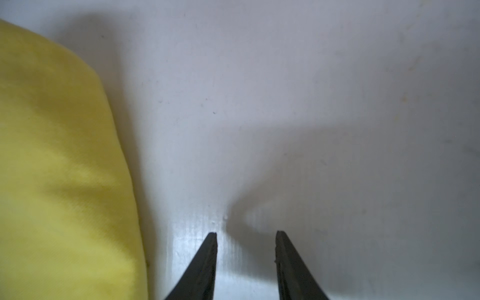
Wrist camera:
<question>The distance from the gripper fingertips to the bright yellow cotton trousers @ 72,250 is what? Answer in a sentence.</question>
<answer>The gap from the gripper tips to the bright yellow cotton trousers @ 72,250 is around 3.9 in.</answer>
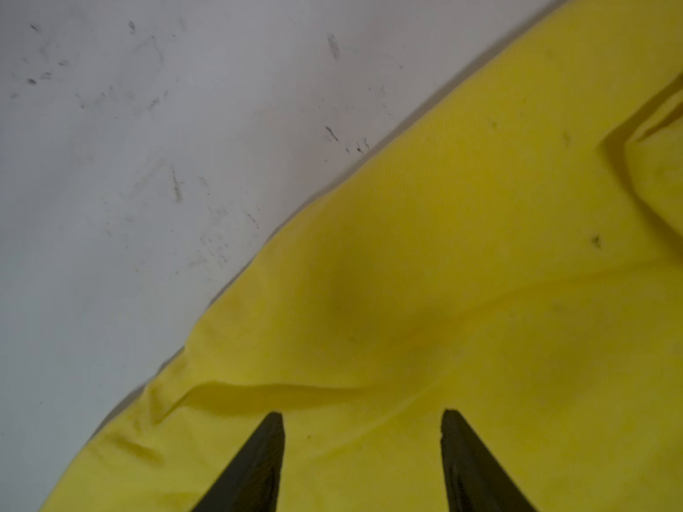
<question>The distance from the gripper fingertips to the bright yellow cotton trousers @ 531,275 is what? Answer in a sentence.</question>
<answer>The gap from the gripper tips to the bright yellow cotton trousers @ 531,275 is around 3.6 in.</answer>
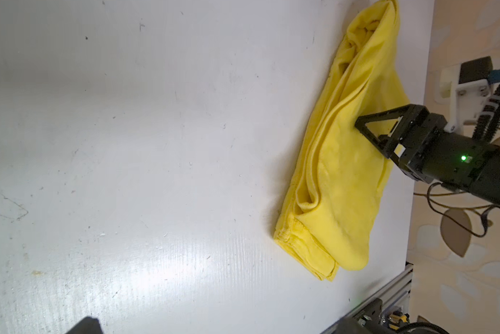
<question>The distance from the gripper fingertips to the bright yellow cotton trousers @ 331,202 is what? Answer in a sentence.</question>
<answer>The gap from the gripper tips to the bright yellow cotton trousers @ 331,202 is around 11.4 in.</answer>
